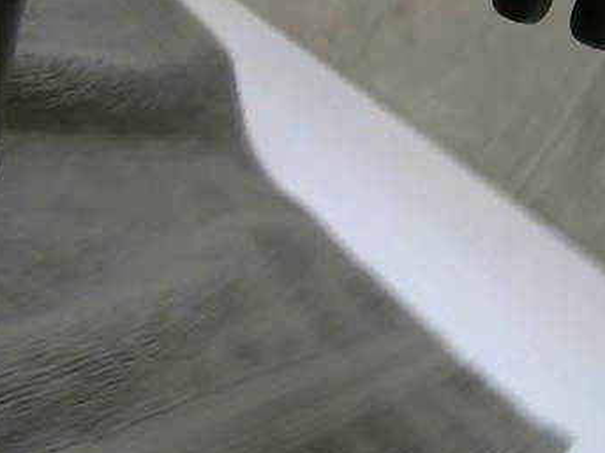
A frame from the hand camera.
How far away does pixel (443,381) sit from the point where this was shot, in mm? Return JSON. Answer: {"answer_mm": 370}
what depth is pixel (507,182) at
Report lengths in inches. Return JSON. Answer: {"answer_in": 26.5}
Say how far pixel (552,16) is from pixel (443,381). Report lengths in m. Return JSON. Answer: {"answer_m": 0.404}
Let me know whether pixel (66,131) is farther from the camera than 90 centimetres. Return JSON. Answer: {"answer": false}
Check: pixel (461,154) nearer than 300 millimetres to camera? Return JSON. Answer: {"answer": false}
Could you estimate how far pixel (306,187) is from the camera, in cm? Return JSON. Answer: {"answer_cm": 49.1}
